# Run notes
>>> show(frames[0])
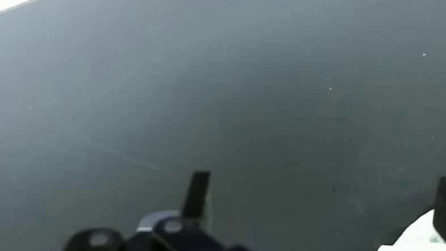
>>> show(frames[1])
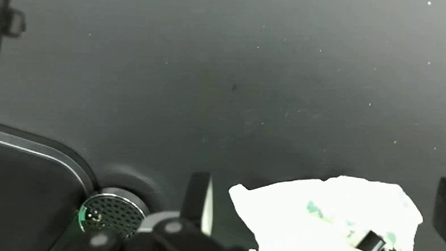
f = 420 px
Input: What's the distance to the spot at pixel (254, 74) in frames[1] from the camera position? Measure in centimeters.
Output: 45.6
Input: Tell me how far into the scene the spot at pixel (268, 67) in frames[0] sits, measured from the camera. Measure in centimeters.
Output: 51.8
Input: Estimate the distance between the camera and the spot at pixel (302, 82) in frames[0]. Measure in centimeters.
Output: 52.3
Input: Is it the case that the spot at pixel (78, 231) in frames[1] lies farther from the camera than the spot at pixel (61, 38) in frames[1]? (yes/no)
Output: Yes
